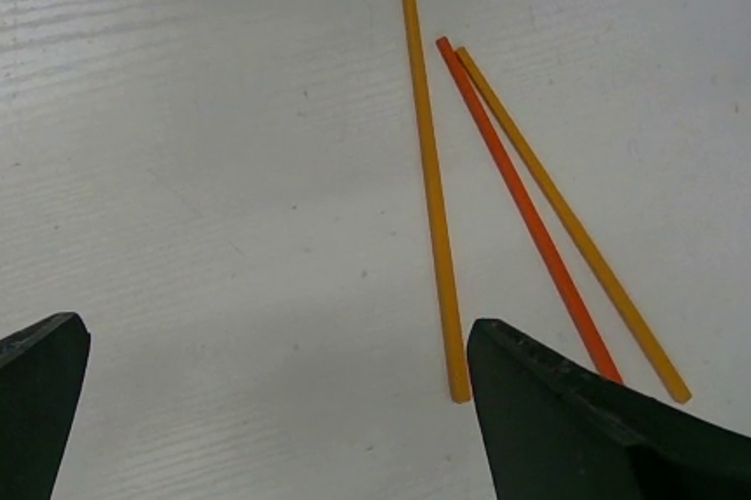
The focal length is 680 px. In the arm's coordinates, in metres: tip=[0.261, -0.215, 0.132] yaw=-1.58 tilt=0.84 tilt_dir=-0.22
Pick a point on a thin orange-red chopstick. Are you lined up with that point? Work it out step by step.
Thin orange-red chopstick: pixel (530, 216)
Spot straight below the gripper: (221, 275)
Gap right in the picture: about 0.127 m
Gap up in the picture: about 0.023 m
Picture right, in the arm's axes = (cos(yaw), sin(yaw)) = (cos(-1.58), sin(-1.58)) = (-0.009, -1.000)
Picture up, in the arm's axes = (-sin(yaw), cos(yaw)) = (1.000, -0.009)
Move = gap right * picture right + gap up * picture up = 0.127 * (-0.009, -1.000) + 0.023 * (1.000, -0.009) = (0.022, -0.127) m
New position = tip + move = (0.261, -0.215) + (0.022, -0.127) = (0.283, -0.342) m
Distance to move = sqrt(0.022^2 + (-0.127)^2) = 0.129 m
Lined up (within 0.02 m)? 0.129 >= 0.02, so no
